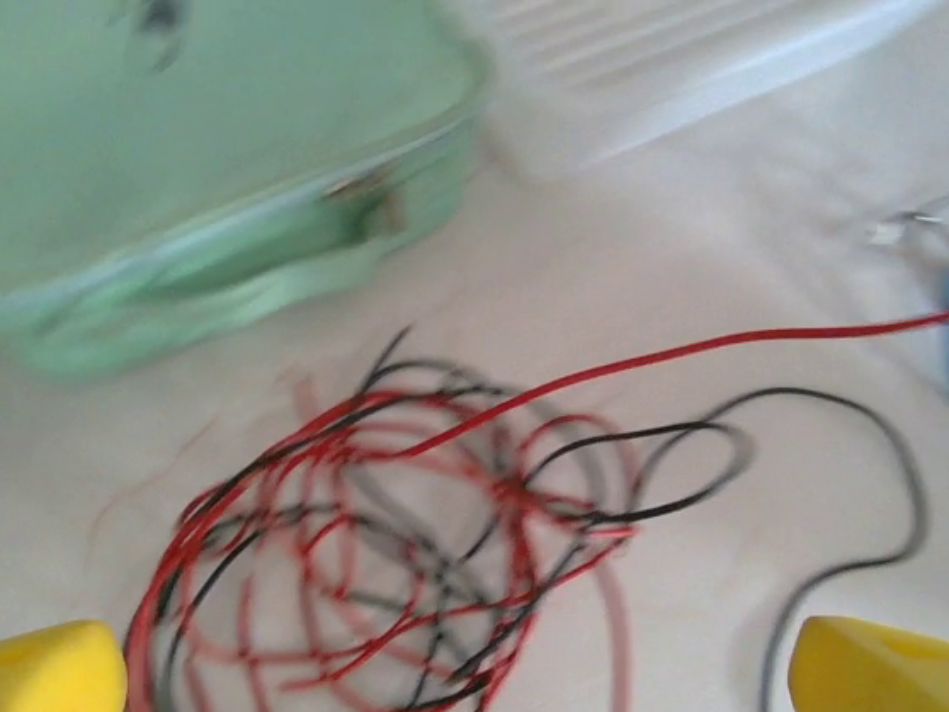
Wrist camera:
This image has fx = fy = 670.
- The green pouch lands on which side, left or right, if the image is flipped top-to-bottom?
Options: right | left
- left
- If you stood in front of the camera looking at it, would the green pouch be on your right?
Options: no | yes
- yes
